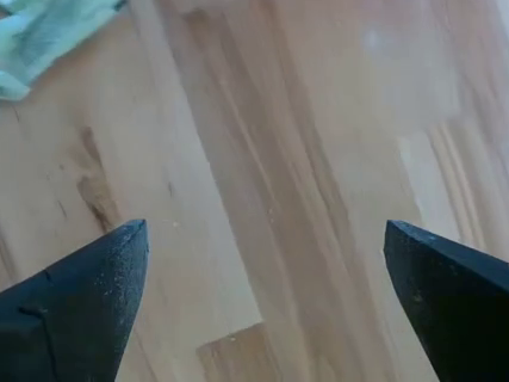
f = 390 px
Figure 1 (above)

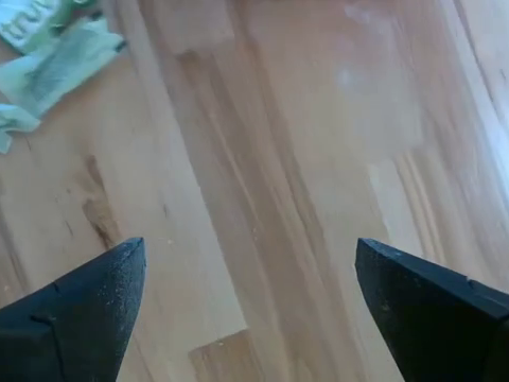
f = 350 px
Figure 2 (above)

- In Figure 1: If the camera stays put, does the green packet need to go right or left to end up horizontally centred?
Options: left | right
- right
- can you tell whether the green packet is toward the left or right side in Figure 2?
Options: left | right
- left
